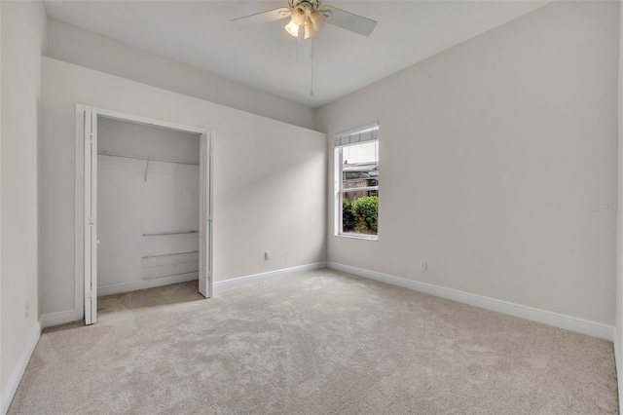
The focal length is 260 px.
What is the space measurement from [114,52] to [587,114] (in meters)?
5.03

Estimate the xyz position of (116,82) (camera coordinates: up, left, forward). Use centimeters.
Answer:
(136, 212, 288)

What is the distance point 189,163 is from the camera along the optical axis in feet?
13.9

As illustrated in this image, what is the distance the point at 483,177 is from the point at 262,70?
3227 mm

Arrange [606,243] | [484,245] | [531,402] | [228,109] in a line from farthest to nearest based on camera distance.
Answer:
1. [228,109]
2. [484,245]
3. [606,243]
4. [531,402]

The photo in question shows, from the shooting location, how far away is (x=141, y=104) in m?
3.03

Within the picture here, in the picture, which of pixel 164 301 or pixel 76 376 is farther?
pixel 164 301

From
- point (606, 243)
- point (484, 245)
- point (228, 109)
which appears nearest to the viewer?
point (606, 243)

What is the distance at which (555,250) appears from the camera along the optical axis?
8.27 feet

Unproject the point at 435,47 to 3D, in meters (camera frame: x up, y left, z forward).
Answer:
(1.95, -1.51, 3.22)

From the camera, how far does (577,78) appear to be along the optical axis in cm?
241

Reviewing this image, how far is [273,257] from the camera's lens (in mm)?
4207

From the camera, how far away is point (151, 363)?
1935 millimetres

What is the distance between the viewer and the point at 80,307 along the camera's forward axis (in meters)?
2.63

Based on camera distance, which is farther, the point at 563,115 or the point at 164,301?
the point at 164,301

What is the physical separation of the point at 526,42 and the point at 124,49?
14.9 feet

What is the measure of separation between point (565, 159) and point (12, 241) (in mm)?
4402

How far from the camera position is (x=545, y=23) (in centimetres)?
257

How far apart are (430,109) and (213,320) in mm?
3604

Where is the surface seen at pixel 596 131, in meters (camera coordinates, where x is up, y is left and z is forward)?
(0.67, -2.50, 2.32)

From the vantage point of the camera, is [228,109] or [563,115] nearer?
[563,115]

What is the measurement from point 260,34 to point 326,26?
0.77m

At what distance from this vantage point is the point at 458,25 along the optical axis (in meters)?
2.84
